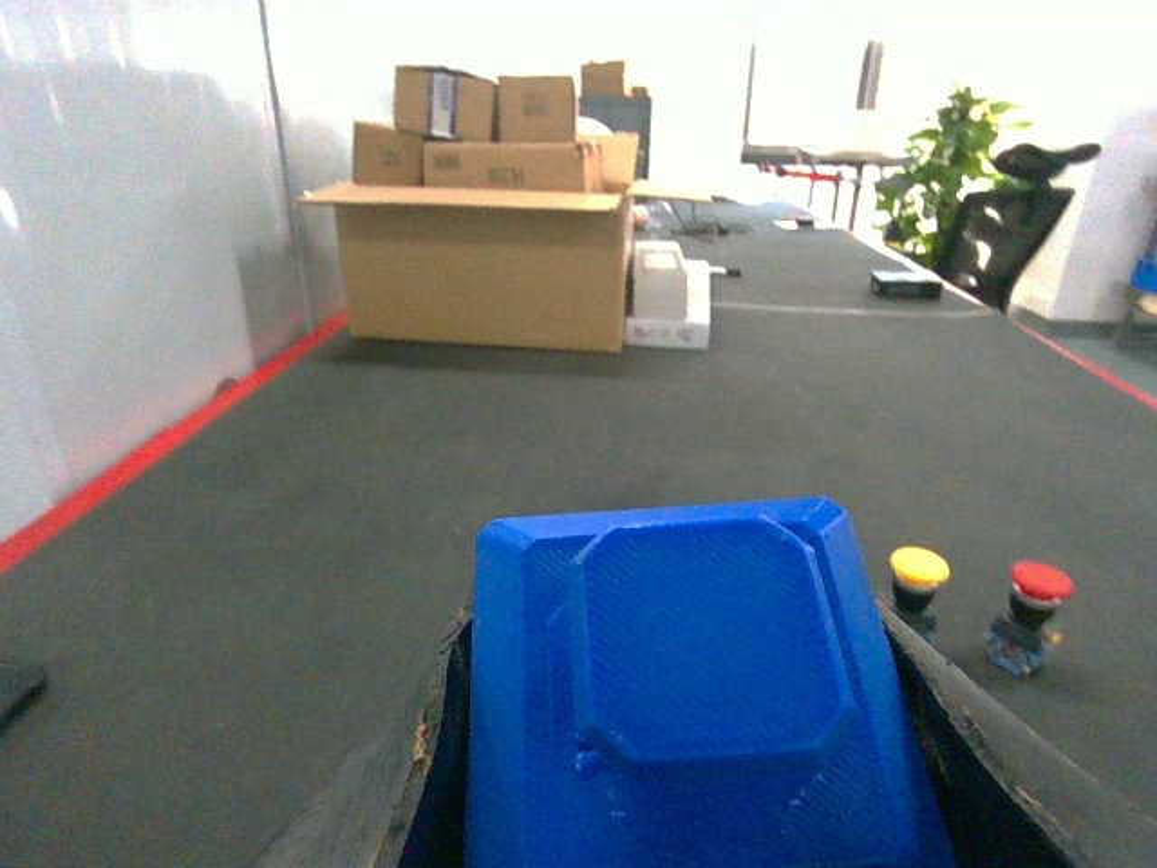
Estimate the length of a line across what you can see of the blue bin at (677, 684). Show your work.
True size: about 4.4 cm
Edge pixels: (473, 686), (897, 682)
Size in the image = sqrt((897 - 473)^2 + (686 - 682)^2) = 424 px
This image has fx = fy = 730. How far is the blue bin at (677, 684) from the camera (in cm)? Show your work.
Distance from the camera = focal length * true size / size in the image = 730 * 4.4 / 424 = 7.6 cm
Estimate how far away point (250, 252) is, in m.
1.071
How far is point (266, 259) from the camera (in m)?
1.117
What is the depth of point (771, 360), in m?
1.174
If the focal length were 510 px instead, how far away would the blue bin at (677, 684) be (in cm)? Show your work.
Distance from the camera = focal length * true size / size in the image = 510 * 4.4 / 424 = 5.3 cm
